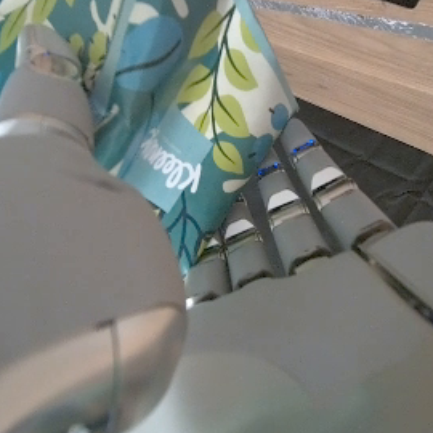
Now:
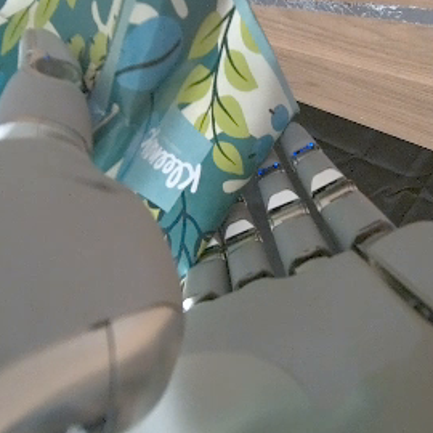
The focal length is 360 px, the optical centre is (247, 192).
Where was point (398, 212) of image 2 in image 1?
[400, 215]
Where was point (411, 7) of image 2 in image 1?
[421, 24]
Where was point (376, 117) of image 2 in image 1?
[382, 122]
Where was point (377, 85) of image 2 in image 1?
[385, 92]
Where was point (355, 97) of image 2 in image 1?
[363, 101]
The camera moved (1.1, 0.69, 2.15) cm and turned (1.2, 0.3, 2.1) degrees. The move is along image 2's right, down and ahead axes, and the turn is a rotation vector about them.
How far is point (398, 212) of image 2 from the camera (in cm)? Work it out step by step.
Match in image 1: (400, 215)
Lens distortion: small
With the camera's turn undone = (400, 215) rotated by (-1.2, -0.3, -2.1) degrees = (399, 217)
Parallax in y = 217 - 212 = 5 px, too small to triangulate
Depth by eye ≈ 54.5 cm
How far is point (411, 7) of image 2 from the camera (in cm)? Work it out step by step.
Match in image 1: (421, 24)
Lens distortion: small, but non-square pixels can throw off triangulation
Depth by eye ≈ 30.8 cm
